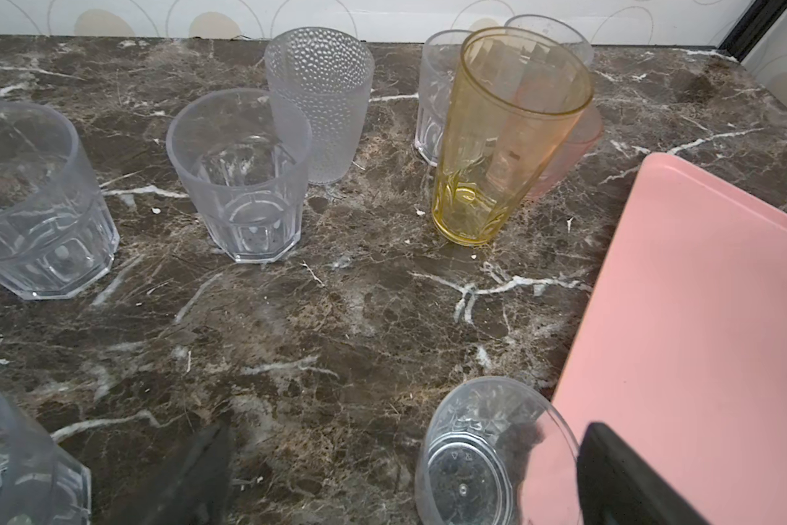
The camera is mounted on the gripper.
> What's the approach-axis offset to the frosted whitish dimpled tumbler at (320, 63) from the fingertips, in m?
roughly 0.278 m
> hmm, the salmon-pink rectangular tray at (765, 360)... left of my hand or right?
right
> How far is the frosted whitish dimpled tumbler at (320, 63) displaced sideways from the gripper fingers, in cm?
left: 5.8 cm
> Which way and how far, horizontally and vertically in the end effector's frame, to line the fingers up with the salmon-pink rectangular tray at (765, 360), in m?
right: 0.282 m, then down: 0.147 m
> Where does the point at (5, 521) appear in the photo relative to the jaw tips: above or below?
below
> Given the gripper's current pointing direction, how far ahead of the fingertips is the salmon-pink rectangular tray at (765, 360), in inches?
roughly 6.8 in
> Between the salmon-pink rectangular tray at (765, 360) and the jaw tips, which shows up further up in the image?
the salmon-pink rectangular tray at (765, 360)
